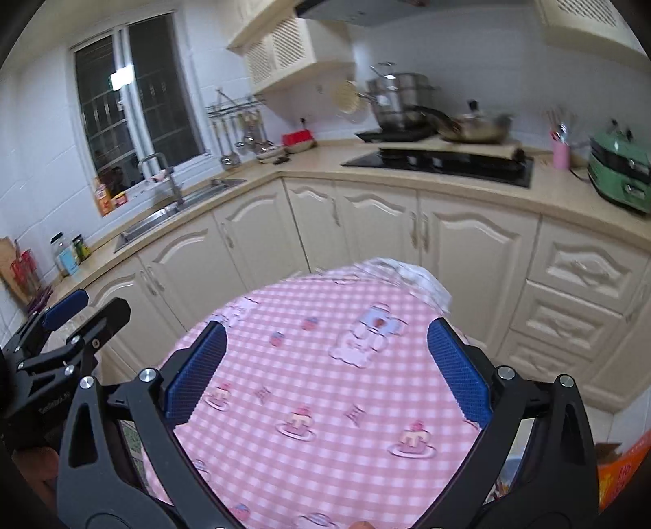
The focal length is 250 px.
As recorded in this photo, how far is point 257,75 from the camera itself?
55.72 inches

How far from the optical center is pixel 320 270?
1531 millimetres

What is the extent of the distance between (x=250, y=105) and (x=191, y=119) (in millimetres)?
450

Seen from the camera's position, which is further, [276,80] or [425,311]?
[276,80]

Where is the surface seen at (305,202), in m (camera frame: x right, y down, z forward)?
(-0.113, -0.251, 1.282)

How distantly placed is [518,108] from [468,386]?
122.1 cm

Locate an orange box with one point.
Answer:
(623, 476)

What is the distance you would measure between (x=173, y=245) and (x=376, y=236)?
3.046 feet

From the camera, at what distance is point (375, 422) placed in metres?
0.260

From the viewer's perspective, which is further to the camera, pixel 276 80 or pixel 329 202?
pixel 276 80

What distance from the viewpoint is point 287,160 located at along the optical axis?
1.553 meters

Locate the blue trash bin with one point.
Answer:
[509, 472]

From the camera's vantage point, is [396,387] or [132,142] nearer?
[396,387]

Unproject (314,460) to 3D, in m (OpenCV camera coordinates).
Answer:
(-0.016, 0.257, 0.228)

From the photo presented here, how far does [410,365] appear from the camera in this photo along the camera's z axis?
1.054 feet

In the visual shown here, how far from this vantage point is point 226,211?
1.175 metres

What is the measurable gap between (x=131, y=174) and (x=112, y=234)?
425 mm

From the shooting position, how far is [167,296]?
1057 millimetres

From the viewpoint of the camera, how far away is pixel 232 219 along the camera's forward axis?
120.7cm
